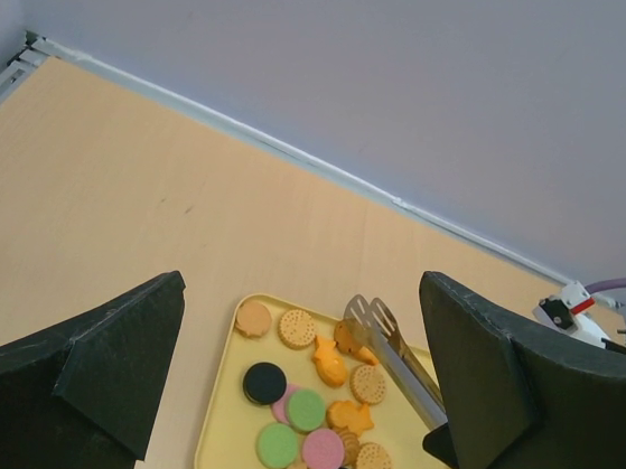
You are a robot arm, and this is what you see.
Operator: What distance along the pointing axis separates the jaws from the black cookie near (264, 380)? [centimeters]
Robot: 9.3
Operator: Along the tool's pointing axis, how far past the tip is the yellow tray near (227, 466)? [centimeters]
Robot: 0.9
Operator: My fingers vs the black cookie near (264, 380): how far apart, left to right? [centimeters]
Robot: left 5.3
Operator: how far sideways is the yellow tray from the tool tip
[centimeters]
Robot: left 8.4
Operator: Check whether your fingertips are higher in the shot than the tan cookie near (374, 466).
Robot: yes
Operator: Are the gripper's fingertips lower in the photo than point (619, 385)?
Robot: no
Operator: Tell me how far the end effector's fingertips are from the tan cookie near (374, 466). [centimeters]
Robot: 41.4
